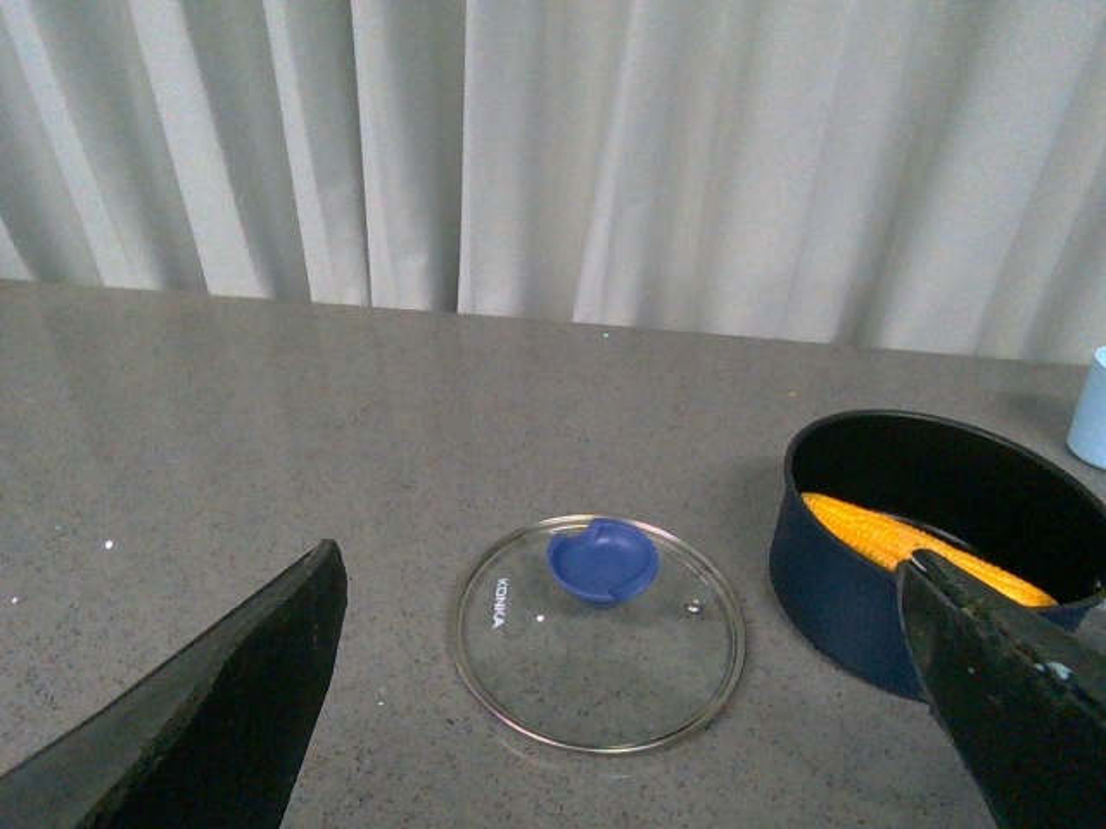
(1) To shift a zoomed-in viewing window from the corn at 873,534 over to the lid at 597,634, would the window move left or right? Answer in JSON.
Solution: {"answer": "left"}
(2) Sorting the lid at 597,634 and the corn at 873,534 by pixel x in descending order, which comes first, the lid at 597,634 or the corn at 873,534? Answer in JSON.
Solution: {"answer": "the corn"}
